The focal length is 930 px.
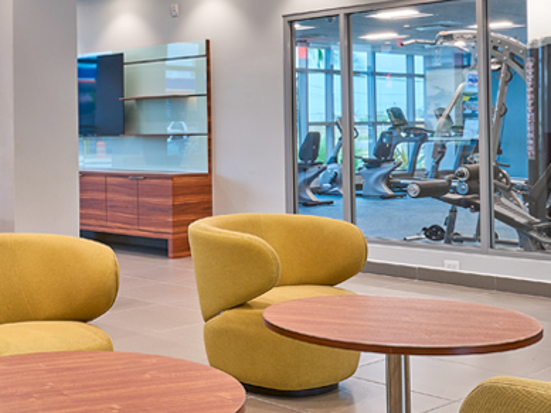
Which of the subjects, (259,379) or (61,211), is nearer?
(259,379)

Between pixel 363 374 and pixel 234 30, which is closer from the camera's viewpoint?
pixel 363 374

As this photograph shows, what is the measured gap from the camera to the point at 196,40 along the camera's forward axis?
895 cm

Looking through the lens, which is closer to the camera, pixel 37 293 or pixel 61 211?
pixel 37 293

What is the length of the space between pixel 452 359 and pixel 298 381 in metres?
1.23

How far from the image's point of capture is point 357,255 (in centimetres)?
442

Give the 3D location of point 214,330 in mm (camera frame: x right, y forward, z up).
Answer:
(-275, 4157, -553)

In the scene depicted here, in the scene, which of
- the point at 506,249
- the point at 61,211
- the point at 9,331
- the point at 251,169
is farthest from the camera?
the point at 251,169

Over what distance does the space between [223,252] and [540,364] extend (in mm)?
1823

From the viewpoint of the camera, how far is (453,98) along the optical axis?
745cm

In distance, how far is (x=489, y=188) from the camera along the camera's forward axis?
7.26m

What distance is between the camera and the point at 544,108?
694 centimetres

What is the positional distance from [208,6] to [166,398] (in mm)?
7121

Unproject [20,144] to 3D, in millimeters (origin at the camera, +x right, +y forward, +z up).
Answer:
(-1478, 5244, 359)

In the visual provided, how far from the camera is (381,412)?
3979 mm

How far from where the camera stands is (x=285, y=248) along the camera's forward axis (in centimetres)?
443

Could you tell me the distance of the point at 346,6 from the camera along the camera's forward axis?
7.85m

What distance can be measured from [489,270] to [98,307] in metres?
4.21

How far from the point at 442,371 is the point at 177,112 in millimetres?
5112

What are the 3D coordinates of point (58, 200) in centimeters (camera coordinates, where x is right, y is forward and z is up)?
(-131, 549, 4)

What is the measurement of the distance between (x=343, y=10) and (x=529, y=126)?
1.82 metres

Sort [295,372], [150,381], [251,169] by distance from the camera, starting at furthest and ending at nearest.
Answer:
[251,169] → [295,372] → [150,381]

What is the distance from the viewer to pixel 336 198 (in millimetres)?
8217
